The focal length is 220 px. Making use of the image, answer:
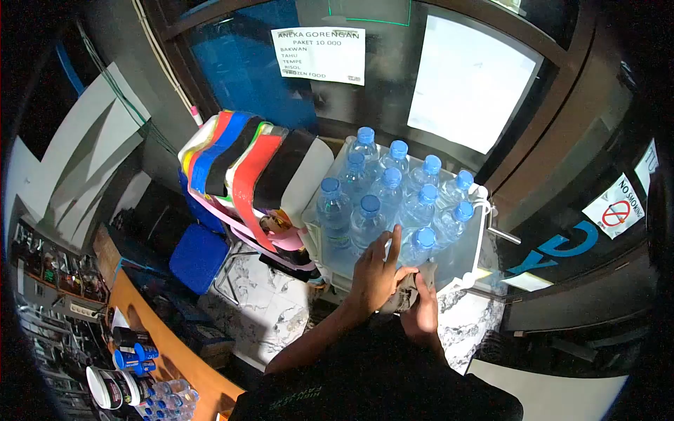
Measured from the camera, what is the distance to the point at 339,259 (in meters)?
0.485

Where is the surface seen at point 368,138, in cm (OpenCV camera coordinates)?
(6.0, -15.1, 37.0)

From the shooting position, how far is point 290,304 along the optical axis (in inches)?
55.56

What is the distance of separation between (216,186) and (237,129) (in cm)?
14.4

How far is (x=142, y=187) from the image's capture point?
1.909m

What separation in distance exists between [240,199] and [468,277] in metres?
0.435

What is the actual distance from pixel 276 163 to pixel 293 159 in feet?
0.103

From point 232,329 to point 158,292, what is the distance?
0.657m

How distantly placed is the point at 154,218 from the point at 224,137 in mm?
2222

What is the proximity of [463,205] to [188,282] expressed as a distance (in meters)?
1.485

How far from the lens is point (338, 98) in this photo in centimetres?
185.2

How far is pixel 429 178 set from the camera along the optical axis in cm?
38.0

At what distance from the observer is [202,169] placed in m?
0.377

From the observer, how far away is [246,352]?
1256mm

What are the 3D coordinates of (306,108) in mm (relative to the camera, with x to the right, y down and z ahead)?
(-129, -516, 887)

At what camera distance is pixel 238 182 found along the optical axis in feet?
1.211

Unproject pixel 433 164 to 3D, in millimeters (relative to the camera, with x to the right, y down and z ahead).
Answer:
(174, -100, 342)

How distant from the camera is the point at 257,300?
1.433 metres
